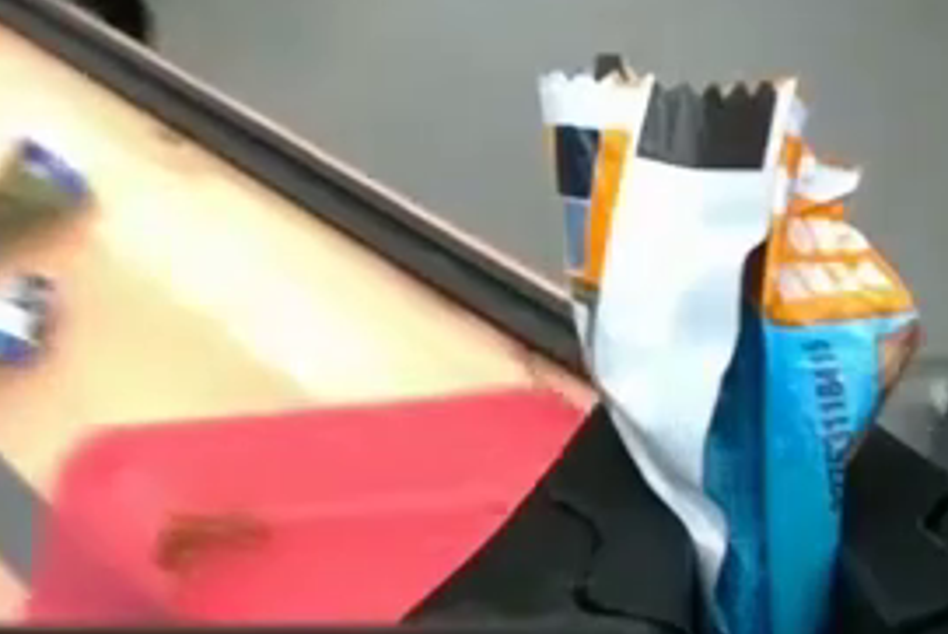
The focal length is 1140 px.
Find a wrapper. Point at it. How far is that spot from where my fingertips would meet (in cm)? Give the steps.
Where the fingertips would meet: at (705, 392), depth ≈ 10.9 cm
Wrapper: at (743, 299), depth ≈ 7.9 cm
Forward = object depth − fingertip depth = 7.9 − 10.9 = -3.0 cm
Right of the fingertips ≈ 0.0 cm
Down from the fingertips ≈ -1.2 cm
Distance = √(forward² + right² + down²) = √((-3.0)² + 0.0² + (-1.2)²) = 3.2 cm
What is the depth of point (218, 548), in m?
0.430
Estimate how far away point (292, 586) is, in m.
0.417
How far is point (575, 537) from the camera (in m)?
0.067
